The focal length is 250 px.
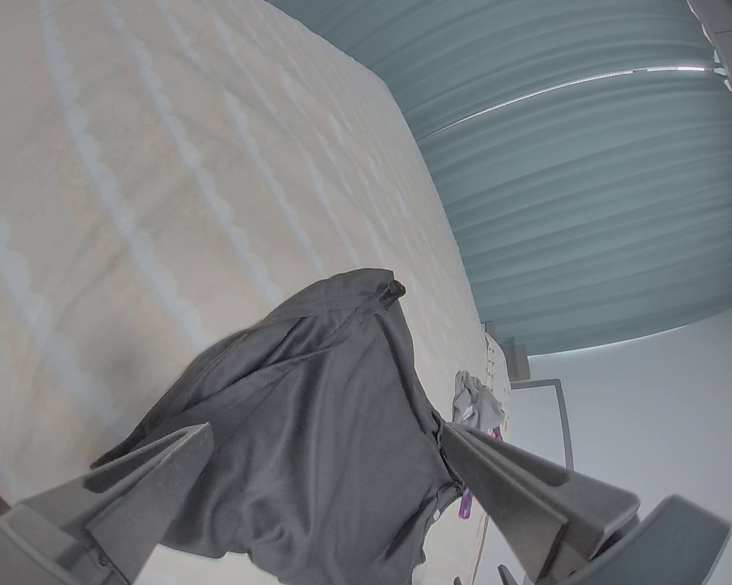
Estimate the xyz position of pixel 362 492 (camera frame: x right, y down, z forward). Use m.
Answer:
(0.003, 0.237, 0.246)

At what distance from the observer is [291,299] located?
226 millimetres

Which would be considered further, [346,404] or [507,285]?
[507,285]

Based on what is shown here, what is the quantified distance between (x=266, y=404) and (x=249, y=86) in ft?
1.153

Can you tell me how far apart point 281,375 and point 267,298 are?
0.068 meters

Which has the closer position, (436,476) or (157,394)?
(157,394)

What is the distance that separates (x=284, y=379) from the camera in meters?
0.193

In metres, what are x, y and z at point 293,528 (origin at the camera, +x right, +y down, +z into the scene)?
(-0.047, 0.175, 0.134)

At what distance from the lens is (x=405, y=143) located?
890 millimetres

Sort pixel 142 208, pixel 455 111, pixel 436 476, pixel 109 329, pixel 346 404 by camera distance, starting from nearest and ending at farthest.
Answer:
pixel 109 329, pixel 142 208, pixel 346 404, pixel 436 476, pixel 455 111

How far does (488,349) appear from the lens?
1.423m

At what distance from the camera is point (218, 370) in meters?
0.148

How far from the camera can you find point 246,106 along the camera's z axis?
224 mm

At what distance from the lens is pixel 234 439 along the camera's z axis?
0.455ft

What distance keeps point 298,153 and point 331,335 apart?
0.227m

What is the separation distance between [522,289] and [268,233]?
71.33 inches

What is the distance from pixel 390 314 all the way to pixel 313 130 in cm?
29.6

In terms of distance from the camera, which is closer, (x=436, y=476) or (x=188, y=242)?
(x=188, y=242)

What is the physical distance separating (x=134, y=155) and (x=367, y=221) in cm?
32.9

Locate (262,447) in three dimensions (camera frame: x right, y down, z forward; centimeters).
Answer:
(-7.5, 11.8, 15.8)

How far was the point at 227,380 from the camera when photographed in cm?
15.1

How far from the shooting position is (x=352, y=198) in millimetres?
380

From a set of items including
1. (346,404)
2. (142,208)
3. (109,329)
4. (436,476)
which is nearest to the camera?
(109,329)
